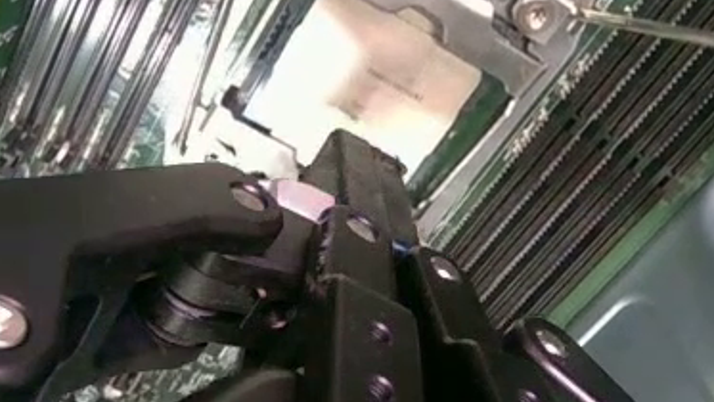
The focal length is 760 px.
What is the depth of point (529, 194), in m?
0.200
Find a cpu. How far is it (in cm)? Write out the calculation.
Pixel: (374, 69)
Edges: (288, 44), (438, 144)
Size in the image = √((438 - 288)² + (144 - 44)²) = 180 px
Actual size ≈ 4.4 cm
Distance = focal length · actual size / size in the image = 760 · 4.4 / 180 = 18.6 cm
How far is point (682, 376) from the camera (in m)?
0.179
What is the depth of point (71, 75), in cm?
18.5
